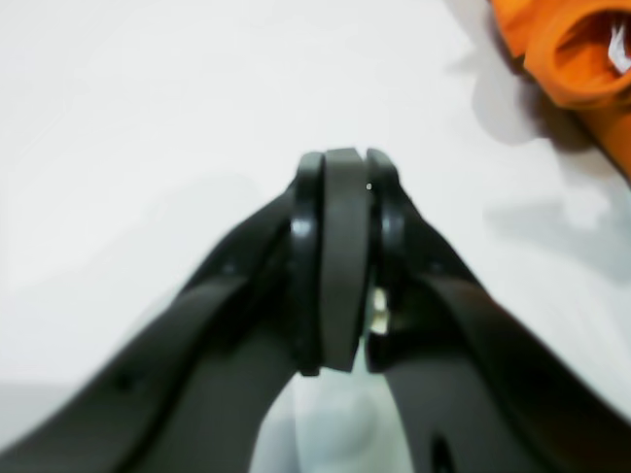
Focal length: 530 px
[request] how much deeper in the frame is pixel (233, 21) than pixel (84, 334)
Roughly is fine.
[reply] 3 cm
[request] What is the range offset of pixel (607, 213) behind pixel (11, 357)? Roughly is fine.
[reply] 8 cm
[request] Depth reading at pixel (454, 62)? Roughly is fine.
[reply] 19 cm
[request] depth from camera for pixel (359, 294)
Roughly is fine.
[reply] 9 cm
